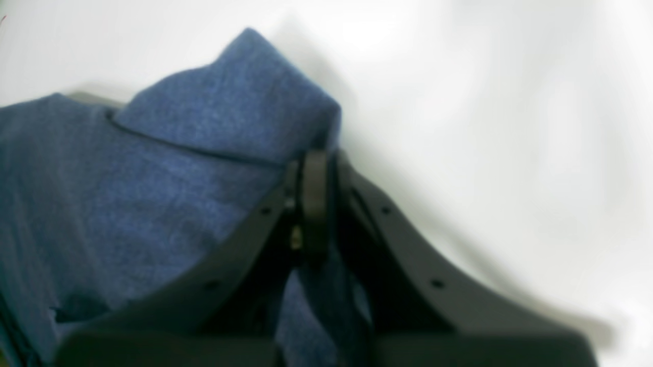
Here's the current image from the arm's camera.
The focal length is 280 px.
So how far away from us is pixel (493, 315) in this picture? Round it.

Pixel (493, 315) sits about 5 cm away.

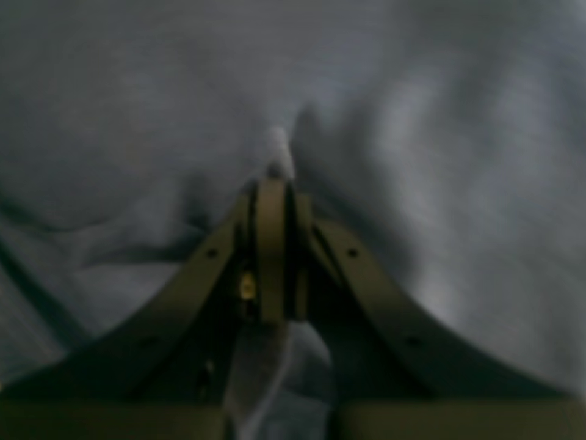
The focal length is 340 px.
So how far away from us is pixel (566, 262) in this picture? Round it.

Pixel (566, 262) sits about 15 cm away.

